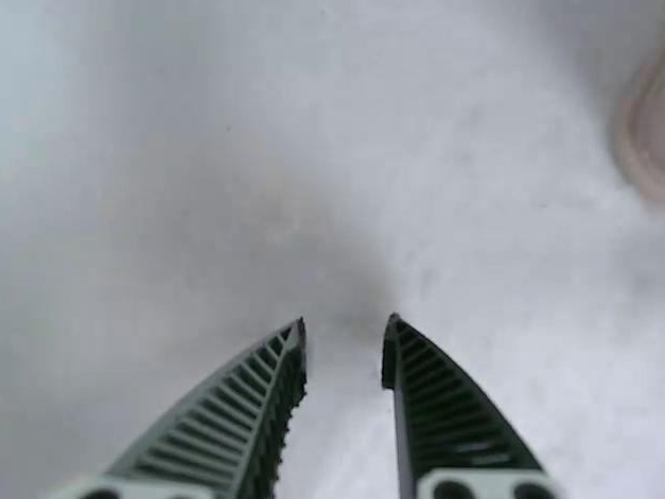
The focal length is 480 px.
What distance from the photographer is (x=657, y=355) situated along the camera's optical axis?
127 millimetres

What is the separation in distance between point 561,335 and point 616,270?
0.022 metres

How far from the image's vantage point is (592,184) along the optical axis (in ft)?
0.417

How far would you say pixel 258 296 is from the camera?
138 mm

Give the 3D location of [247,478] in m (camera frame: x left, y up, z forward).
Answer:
(0.014, -0.037, 0.079)

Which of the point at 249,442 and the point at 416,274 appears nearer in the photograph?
the point at 249,442

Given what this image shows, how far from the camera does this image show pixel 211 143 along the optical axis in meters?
0.138

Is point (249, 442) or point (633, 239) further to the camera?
point (633, 239)

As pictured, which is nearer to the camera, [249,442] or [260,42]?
[249,442]

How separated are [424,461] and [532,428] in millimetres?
64

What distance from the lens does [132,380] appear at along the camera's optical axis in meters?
0.143

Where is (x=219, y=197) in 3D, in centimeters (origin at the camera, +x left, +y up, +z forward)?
(3.3, 1.5, 13.8)

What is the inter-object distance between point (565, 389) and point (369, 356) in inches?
2.10

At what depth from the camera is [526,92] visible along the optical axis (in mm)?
128

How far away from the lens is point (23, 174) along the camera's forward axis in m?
0.144

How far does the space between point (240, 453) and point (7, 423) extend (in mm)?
108

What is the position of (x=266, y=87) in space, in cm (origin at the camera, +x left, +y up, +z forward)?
(1.9, 4.6, 13.6)

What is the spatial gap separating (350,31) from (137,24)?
0.062 meters

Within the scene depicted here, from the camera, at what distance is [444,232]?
0.132 metres

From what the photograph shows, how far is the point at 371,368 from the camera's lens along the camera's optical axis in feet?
0.444

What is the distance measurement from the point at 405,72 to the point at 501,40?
0.026 metres
